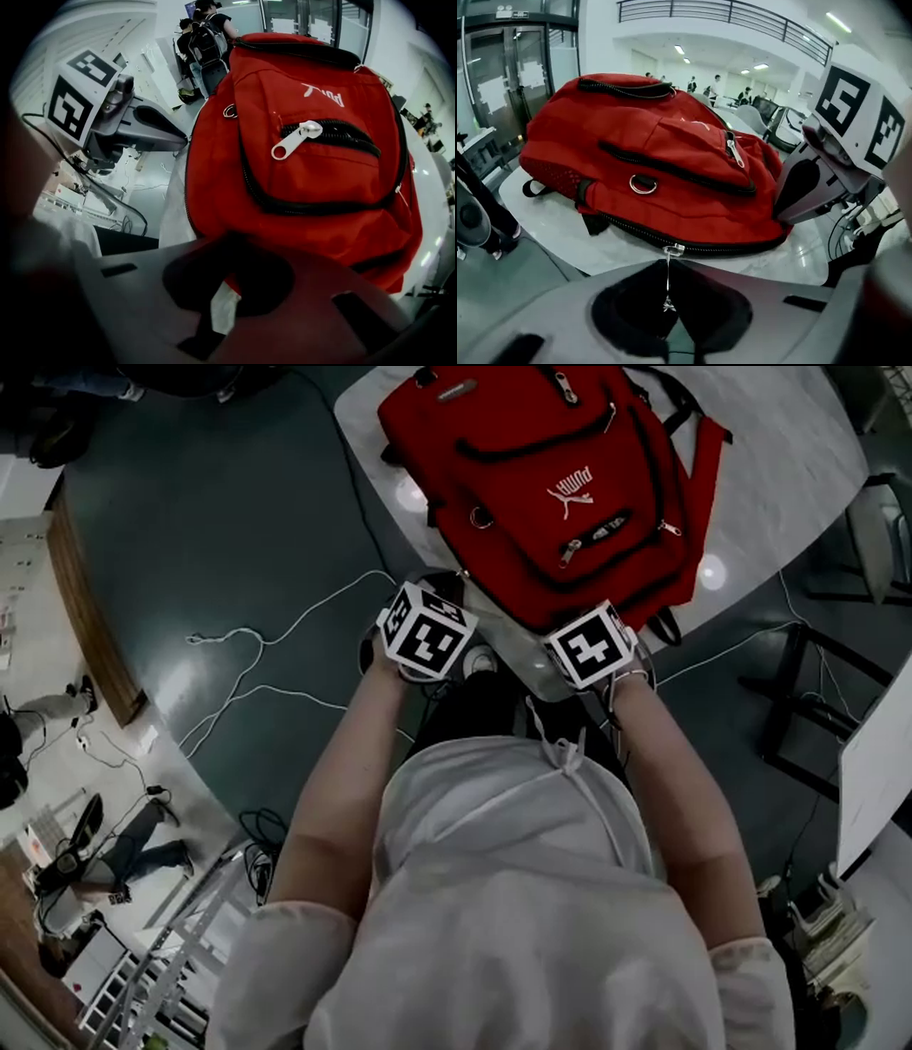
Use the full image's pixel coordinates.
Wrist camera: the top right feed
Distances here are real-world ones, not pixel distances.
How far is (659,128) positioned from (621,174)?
0.213ft

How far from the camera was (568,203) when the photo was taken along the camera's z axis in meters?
0.131

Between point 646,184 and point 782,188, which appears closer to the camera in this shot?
point 646,184

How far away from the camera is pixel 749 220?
149 millimetres

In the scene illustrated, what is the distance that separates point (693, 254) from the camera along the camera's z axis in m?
0.119

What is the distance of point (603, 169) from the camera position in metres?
0.120

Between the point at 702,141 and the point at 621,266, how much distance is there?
160mm

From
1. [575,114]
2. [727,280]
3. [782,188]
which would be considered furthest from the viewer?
[782,188]

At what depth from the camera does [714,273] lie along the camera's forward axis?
0.070m

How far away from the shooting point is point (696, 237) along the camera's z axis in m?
0.118

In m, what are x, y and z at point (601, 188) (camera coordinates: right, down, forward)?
(-0.075, 0.004, 0.105)

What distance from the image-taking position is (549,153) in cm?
10.5

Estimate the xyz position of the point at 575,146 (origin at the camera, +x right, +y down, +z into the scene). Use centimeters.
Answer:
(-11.6, -4.2, 11.3)

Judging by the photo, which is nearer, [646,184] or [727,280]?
[727,280]

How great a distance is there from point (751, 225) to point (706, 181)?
2.94 inches

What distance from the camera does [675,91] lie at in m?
0.247
